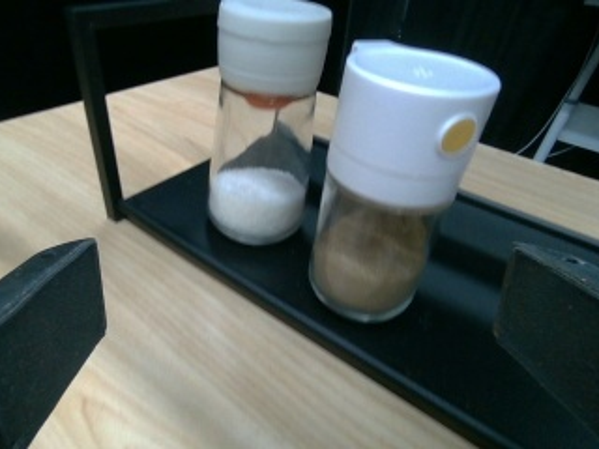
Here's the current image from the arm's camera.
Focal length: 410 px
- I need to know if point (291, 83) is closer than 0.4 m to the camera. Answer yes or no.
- yes
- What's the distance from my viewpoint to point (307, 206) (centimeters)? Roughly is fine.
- 31 cm
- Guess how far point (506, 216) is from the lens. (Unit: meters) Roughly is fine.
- 0.33 m
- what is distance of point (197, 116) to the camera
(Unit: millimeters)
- 447 mm
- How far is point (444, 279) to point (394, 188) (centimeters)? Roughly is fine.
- 12 cm
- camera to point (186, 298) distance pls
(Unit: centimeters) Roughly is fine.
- 23 cm
